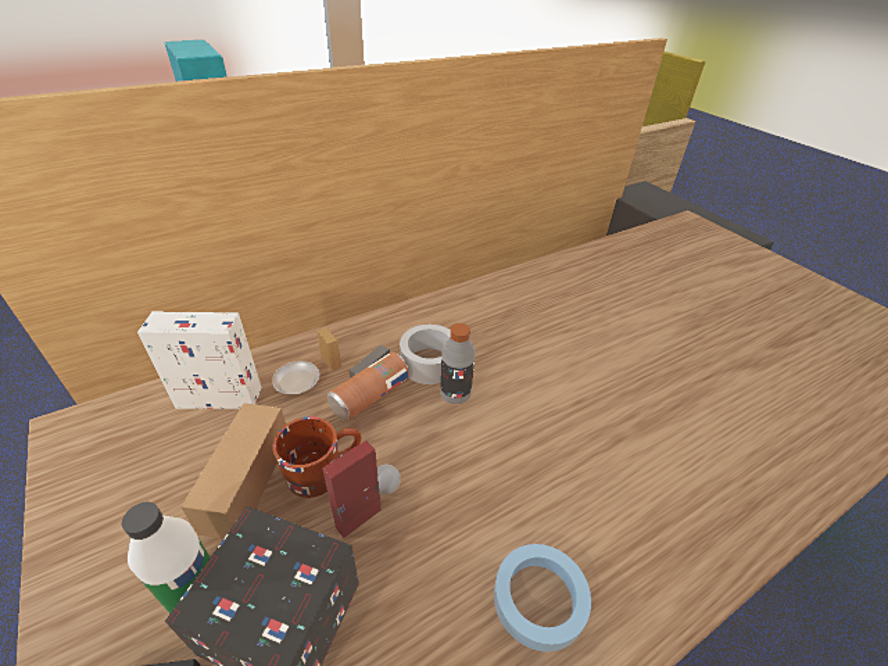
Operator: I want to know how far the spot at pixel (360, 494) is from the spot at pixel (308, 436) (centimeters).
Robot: 14.1
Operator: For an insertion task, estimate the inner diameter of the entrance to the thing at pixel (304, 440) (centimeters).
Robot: 7.3
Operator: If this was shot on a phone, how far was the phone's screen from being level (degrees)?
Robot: 49
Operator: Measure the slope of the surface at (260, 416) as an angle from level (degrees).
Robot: 0
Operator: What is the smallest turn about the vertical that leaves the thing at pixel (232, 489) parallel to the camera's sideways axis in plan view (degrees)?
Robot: 82
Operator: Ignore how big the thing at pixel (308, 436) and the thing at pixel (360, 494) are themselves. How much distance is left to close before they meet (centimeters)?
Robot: 4.8
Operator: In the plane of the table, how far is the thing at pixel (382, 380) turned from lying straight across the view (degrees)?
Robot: 47
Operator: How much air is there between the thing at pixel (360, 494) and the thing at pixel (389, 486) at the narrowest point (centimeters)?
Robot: 0.7
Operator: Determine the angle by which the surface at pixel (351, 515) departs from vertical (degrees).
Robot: 0
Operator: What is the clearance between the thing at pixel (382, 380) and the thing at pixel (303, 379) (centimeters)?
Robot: 4.7
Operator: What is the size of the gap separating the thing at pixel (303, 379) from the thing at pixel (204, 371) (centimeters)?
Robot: 1.9
